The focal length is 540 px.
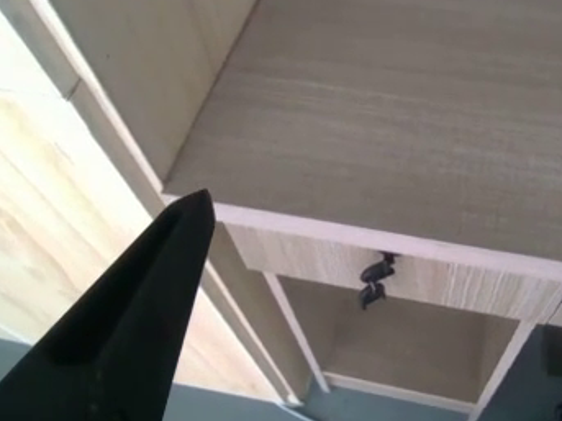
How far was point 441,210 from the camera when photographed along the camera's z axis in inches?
14.50

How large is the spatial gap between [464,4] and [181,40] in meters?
0.255

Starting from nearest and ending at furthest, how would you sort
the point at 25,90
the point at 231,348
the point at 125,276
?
the point at 125,276 → the point at 25,90 → the point at 231,348

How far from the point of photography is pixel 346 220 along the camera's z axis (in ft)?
1.242

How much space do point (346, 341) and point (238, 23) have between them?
0.599 meters

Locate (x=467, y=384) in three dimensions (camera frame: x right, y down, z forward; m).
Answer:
(0.309, 0.288, 0.843)

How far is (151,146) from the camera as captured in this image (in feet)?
1.314

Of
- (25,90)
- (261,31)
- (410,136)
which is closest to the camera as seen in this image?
(25,90)

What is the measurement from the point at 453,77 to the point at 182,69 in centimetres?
21.4

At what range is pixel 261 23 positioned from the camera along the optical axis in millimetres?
499

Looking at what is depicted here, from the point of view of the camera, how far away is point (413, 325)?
2.988 feet

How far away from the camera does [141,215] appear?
1.421 feet

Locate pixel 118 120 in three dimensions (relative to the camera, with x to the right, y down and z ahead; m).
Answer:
(-0.100, -0.057, 0.362)

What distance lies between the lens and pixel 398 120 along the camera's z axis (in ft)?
1.365

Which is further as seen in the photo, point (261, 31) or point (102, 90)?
point (261, 31)

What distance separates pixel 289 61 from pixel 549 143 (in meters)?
0.227

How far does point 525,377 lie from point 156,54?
2.857 feet

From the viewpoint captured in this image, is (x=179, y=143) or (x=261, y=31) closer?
(x=179, y=143)

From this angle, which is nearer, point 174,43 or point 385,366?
point 174,43

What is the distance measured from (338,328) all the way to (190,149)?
1.919 feet

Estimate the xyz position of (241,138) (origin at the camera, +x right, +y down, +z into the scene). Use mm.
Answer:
(-28, -57, 433)

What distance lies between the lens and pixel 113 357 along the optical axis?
0.293 ft

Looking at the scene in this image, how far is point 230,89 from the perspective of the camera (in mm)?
463
